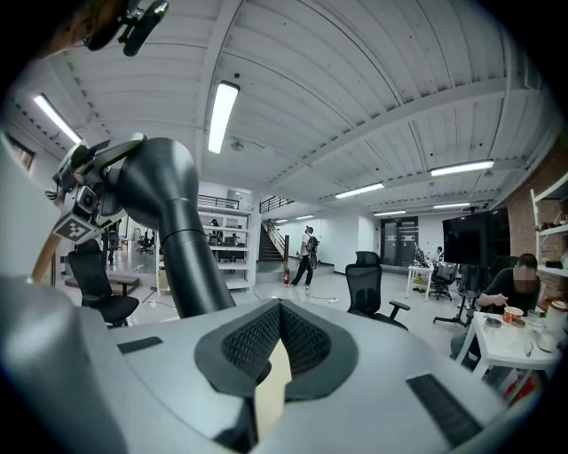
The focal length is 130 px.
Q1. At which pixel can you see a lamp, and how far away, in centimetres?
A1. (x=224, y=117), 118 centimeters

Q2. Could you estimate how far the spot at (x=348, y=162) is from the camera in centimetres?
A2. Looks like 252 centimeters.

